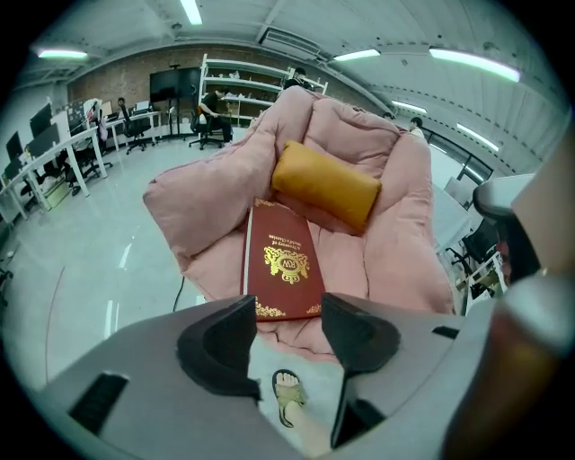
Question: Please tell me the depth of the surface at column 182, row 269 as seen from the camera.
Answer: 9in.

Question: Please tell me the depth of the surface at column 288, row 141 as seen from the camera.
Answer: 16in.

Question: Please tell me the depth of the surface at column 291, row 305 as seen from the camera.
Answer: 8in.

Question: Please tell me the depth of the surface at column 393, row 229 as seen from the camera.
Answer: 12in.

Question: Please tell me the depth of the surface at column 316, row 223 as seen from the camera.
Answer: 19in.

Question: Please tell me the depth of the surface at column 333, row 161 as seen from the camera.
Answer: 15in.

